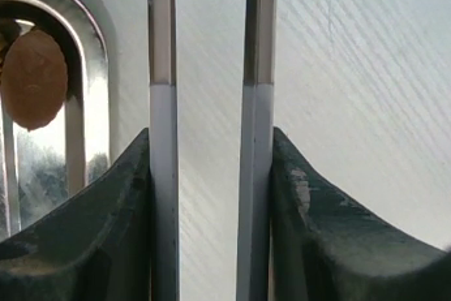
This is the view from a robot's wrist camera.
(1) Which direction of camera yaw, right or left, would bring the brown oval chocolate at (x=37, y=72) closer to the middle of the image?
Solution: left
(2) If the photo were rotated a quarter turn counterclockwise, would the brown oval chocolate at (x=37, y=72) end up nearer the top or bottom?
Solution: bottom
